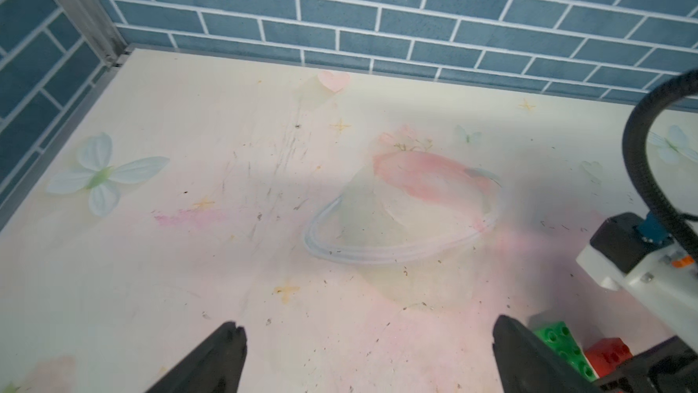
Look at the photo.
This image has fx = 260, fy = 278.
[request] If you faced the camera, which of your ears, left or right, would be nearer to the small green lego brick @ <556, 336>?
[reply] Left.
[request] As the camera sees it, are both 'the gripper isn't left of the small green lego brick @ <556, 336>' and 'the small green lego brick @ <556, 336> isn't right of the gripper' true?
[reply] No.
